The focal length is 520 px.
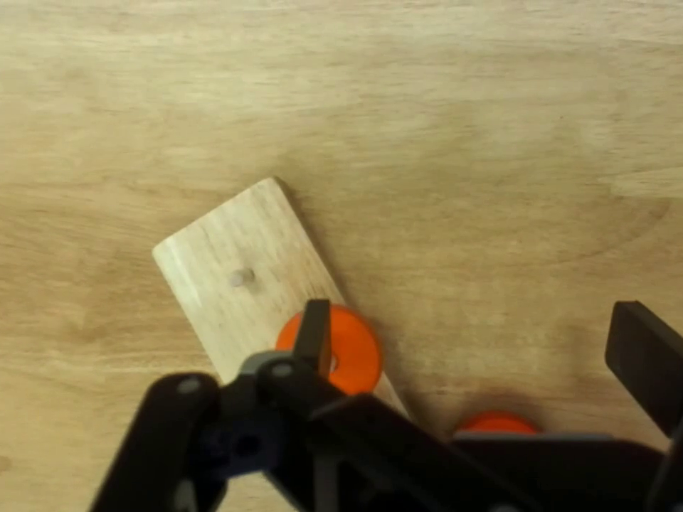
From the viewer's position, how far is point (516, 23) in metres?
0.19

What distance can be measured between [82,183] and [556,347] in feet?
0.63

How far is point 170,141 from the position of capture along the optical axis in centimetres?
20.7

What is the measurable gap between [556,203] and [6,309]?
0.719 feet

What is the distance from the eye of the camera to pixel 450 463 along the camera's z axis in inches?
3.06

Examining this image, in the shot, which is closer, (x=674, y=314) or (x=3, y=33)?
(x=674, y=314)

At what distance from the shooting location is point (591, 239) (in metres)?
0.18

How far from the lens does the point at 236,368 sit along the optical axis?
193 millimetres

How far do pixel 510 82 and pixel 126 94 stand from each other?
0.482 ft

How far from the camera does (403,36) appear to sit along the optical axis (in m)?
0.19

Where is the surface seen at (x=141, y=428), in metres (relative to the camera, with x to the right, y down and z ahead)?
(-0.036, 0.031, 0.097)

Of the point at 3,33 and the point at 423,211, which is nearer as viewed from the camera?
the point at 423,211

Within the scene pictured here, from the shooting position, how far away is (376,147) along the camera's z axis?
0.642ft

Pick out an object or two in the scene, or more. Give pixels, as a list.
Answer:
- peg [333,364]

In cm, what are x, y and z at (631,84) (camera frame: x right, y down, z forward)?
(10.4, -6.1, 18.2)

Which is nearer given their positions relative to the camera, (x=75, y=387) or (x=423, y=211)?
(x=423, y=211)

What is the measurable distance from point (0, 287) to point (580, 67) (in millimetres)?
240

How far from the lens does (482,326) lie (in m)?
0.19
